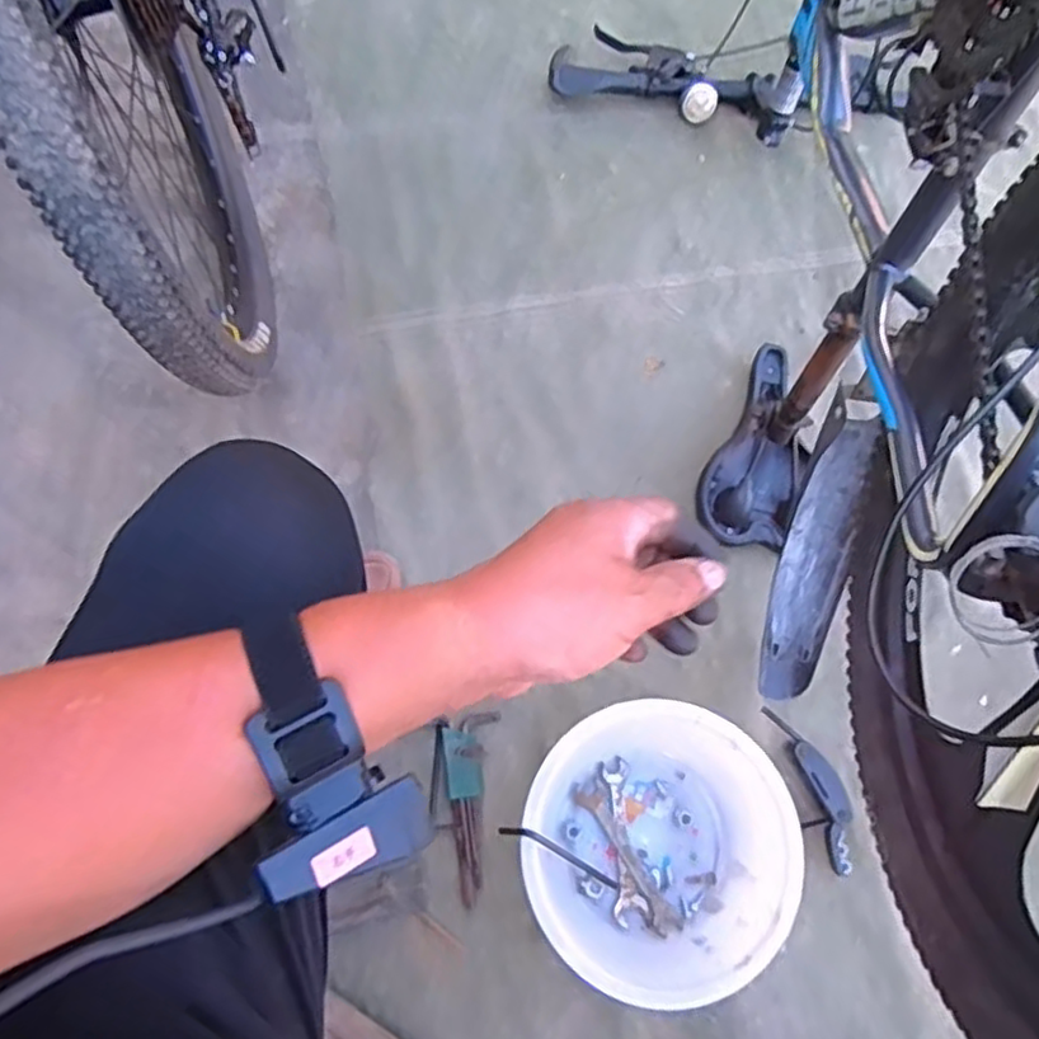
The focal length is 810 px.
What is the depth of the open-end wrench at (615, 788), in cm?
79.1
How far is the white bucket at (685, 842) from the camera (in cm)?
74.8
